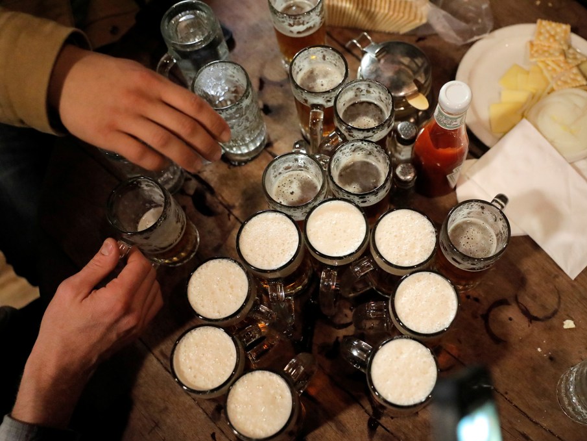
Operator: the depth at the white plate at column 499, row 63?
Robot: I'd estimate 75.4 cm.
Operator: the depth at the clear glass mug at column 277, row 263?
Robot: I'd estimate 60.0 cm.
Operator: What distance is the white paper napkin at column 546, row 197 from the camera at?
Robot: Its depth is about 68.1 cm.
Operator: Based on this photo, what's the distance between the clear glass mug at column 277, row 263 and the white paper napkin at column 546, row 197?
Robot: 30.9 cm
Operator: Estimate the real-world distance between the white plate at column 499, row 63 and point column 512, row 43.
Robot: I'd say 3.3 cm.
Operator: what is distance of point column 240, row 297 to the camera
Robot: 59.5 cm.
